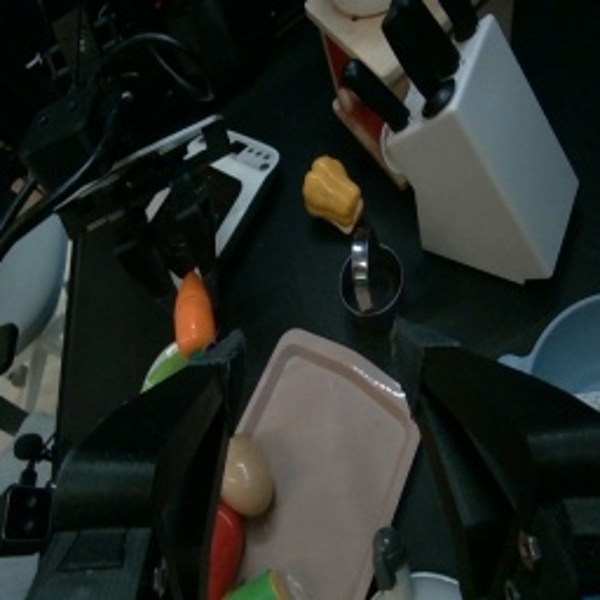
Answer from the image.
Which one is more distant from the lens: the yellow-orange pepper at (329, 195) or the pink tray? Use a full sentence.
Of the yellow-orange pepper at (329, 195) and the pink tray, the camera is farther from the yellow-orange pepper.
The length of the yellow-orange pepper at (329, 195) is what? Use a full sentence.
At full length, the yellow-orange pepper at (329, 195) measures close to 6.3 cm.
